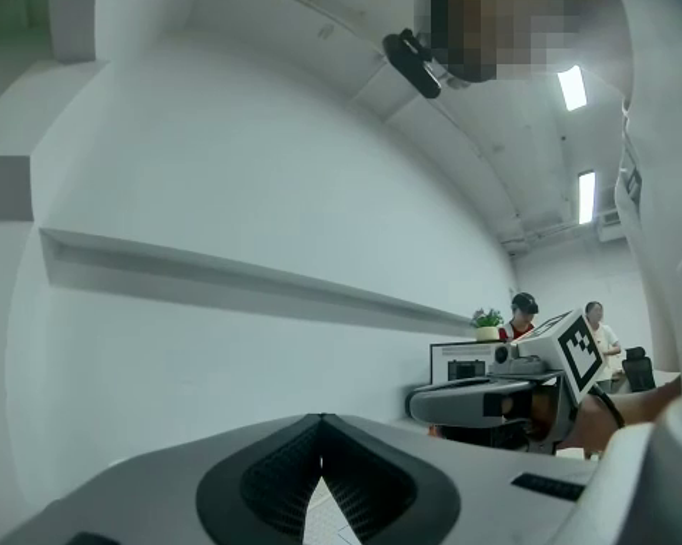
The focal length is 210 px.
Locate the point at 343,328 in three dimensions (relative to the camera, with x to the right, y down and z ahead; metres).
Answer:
(0.013, 0.293, 1.092)

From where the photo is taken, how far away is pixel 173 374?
1.908 feet

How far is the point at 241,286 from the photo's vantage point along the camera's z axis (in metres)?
0.839

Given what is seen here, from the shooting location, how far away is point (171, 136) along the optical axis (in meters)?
0.663

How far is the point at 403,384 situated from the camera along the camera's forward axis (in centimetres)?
126.6

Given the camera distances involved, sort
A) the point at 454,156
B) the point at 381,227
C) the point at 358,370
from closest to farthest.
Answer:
the point at 358,370
the point at 381,227
the point at 454,156

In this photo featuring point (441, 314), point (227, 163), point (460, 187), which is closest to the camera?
point (227, 163)

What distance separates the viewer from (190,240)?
623mm

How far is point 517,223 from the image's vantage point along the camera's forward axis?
2934 millimetres

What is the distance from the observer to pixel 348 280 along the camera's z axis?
3.257ft

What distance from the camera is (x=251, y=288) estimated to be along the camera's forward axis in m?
0.862

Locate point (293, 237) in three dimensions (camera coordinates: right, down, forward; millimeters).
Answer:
(-195, -147, 877)

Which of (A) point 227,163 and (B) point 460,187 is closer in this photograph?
(A) point 227,163

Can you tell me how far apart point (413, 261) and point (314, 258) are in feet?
2.431

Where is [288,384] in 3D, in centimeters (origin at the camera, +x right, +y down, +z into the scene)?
(-22.3, 48.5, 83.4)

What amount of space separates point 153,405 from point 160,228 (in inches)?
24.40

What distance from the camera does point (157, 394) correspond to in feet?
1.721

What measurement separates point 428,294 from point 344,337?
677 mm

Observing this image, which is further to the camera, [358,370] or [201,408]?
[358,370]

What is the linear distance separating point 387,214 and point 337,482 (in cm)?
138.2

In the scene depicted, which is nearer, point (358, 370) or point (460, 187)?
point (358, 370)

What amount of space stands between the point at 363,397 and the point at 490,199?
2.984m

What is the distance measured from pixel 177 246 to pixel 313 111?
3.888 ft
